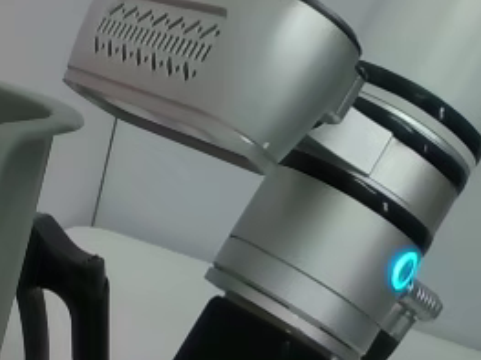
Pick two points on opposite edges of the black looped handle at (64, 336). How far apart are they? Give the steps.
Physical size ≈ 4.0 cm
Opposite edges: (24, 336), (108, 336)
Apparent size = 108 - 24 = 84 px
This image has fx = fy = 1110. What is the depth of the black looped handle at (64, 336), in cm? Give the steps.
Depth = focal length × physical size / apparent size = 1110 × 4.0 / 84 = 52.9 cm
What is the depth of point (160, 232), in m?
0.991
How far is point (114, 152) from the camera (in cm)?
99.8
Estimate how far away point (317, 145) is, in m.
0.350
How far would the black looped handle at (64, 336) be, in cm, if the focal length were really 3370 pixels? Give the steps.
Depth = focal length × physical size / apparent size = 3370 × 4.0 / 84 = 160.5 cm
